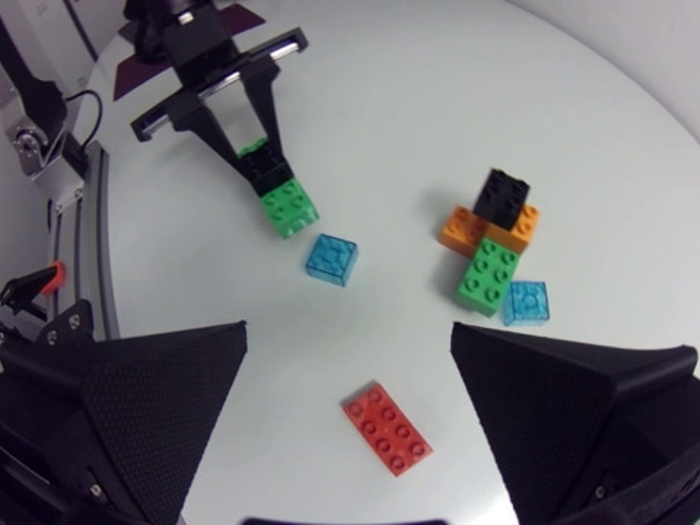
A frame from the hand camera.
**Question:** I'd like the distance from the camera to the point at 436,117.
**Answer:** Roughly 34.2 cm.

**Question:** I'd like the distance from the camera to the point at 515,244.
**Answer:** Roughly 21.2 cm.

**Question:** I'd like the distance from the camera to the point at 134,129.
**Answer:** Roughly 21.5 cm.

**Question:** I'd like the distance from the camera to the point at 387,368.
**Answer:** Roughly 23.2 cm.

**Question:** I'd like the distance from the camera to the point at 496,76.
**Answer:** Roughly 37.8 cm.

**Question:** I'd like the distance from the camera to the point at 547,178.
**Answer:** Roughly 29.2 cm.

